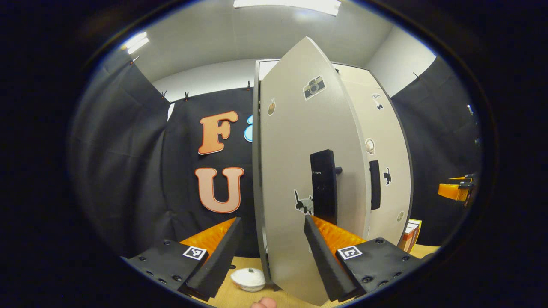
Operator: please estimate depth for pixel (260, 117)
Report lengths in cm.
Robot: around 38.1 cm
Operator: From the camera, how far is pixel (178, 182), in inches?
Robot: around 29.0 in
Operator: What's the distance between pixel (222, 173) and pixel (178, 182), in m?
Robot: around 0.334 m
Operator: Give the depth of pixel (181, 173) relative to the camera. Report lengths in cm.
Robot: around 76.4 cm
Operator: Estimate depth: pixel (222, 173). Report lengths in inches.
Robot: around 30.7 in
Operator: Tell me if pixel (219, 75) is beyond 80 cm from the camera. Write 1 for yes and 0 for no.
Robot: 1
